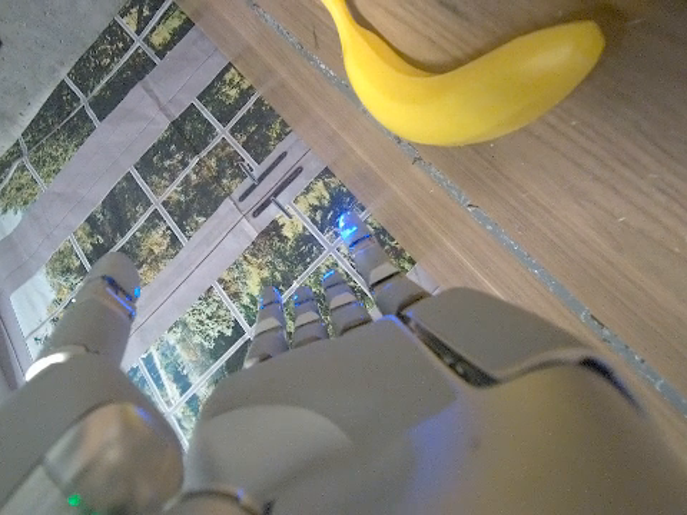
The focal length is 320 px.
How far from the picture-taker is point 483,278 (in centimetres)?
36.5

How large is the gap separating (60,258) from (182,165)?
33.6 centimetres

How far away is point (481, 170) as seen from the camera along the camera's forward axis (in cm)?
23.8

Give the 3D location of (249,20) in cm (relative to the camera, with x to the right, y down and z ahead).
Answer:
(-12.1, -27.6, 39.9)

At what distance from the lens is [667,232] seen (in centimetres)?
16.5

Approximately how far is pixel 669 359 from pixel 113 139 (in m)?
0.898

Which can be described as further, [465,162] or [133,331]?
[133,331]

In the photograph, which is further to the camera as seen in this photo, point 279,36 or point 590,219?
point 279,36

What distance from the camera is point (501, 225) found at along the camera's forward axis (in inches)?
10.45

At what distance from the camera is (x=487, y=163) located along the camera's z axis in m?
0.227

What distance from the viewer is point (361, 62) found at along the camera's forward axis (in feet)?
0.711

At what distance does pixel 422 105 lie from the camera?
0.598 ft

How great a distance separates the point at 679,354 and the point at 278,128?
23.19 inches

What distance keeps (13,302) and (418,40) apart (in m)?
0.899

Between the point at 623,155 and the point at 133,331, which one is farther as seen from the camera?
the point at 133,331

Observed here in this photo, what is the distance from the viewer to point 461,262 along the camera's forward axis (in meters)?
0.382

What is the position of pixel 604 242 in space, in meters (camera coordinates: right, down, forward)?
(0.139, -0.007, 0.197)
